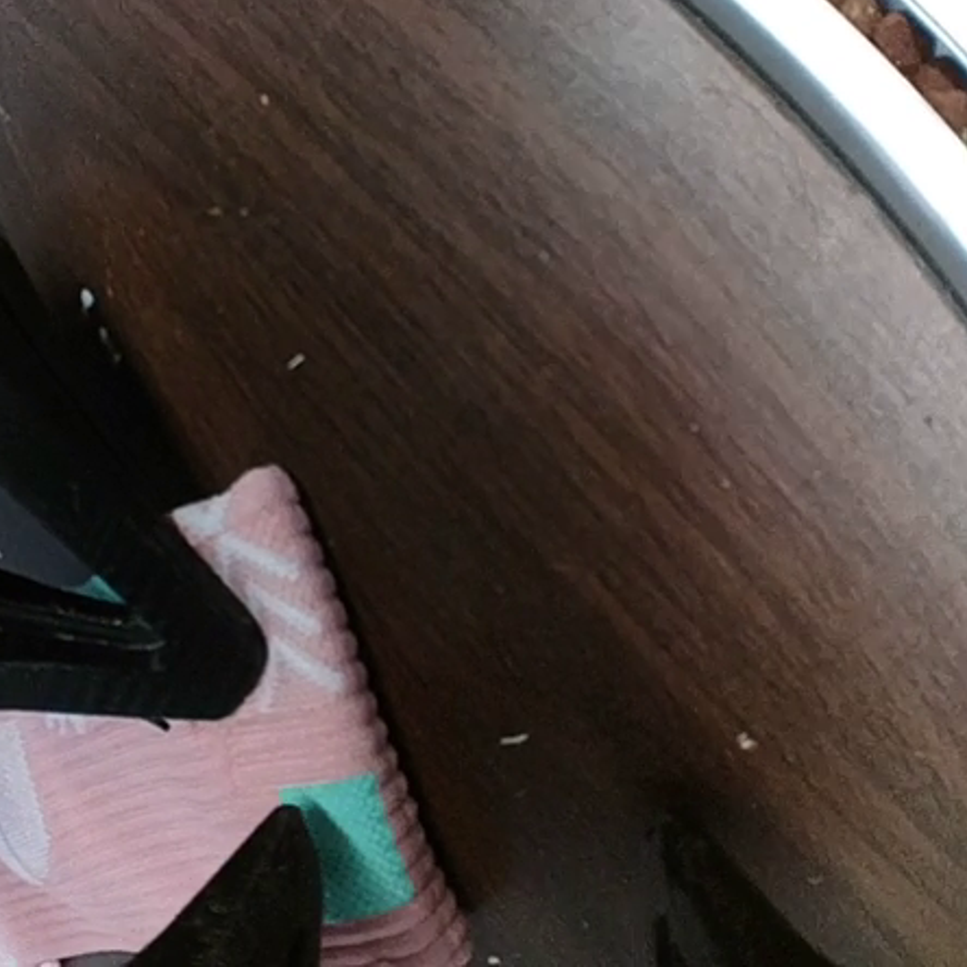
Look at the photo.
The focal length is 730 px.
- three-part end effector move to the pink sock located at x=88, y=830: Left 9 centimeters, then down 4 centimeters, then forward 3 centimeters
